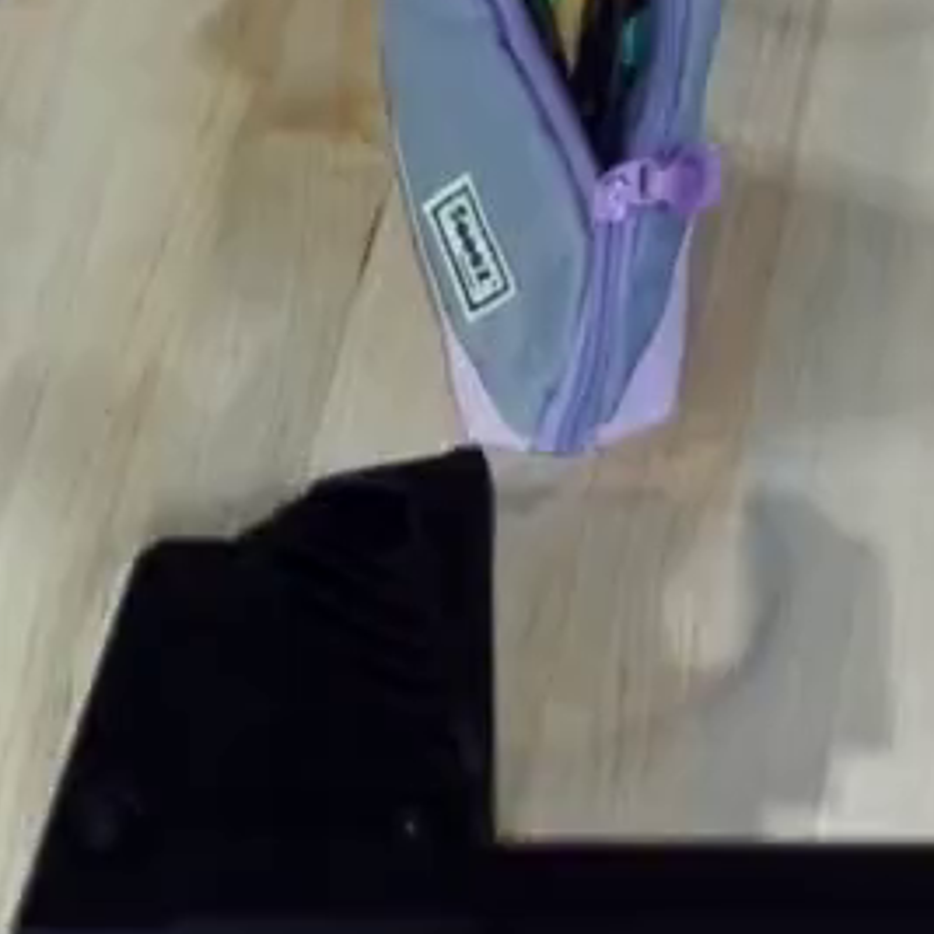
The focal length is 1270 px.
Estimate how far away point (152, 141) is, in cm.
43.8
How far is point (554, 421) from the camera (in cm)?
37.3
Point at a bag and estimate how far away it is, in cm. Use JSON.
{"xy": [550, 85], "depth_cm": 34.3}
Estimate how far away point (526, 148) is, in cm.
34.9
